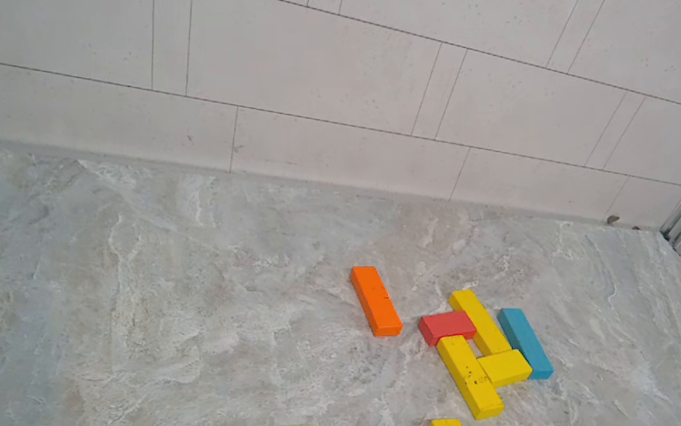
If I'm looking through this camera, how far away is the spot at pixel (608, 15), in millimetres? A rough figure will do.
695

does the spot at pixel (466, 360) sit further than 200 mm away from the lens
yep

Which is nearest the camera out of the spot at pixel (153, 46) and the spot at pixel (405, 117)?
spot at pixel (153, 46)

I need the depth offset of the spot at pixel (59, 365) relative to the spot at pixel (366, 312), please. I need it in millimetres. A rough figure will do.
-128

